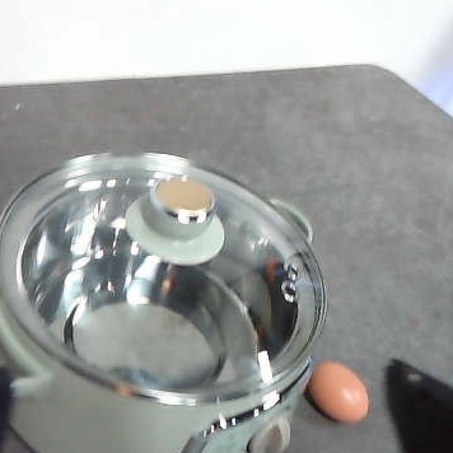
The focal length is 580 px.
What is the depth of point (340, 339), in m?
0.59
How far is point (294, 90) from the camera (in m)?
0.98
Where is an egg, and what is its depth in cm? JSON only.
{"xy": [336, 391], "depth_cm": 50.3}
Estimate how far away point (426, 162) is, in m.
0.90
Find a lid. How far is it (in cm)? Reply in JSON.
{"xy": [158, 278], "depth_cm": 51.9}
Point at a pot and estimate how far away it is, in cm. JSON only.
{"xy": [153, 312], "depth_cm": 52.3}
